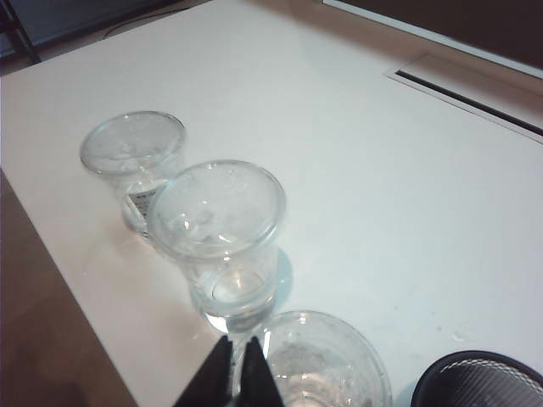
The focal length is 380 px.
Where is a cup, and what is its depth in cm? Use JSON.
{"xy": [215, 218], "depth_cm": 25.9}
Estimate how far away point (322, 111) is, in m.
0.584
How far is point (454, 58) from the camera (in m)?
0.664
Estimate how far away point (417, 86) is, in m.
0.611
